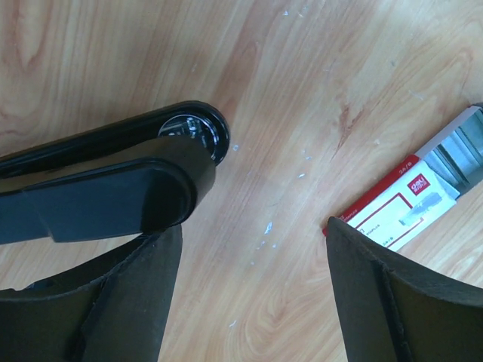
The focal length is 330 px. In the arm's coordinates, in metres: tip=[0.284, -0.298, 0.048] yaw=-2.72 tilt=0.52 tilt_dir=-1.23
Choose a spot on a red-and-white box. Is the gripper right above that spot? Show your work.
Red-and-white box: pixel (471, 147)
Going straight down, the gripper lands at: (250, 189)
Offset right in the picture ≈ 0.118 m
Offset up in the picture ≈ 0.027 m
Picture right, in the arm's axes = (cos(yaw), sin(yaw)) = (cos(-2.72), sin(-2.72)) = (-0.912, -0.409)
Picture up, in the arm's axes = (-sin(yaw), cos(yaw)) = (0.409, -0.912)
Move = offset right × picture right + offset up × picture up = 0.118 × (-0.912, -0.409) + 0.027 × (0.409, -0.912) = (-0.097, -0.073) m
Target = tip + move = (0.284, -0.298) + (-0.097, -0.073) = (0.187, -0.371) m
Distance to move = √((-0.097)² + (-0.073)²) = 0.121 m
Lined up (within 0.02 m)? 0.121 ≥ 0.02, so no
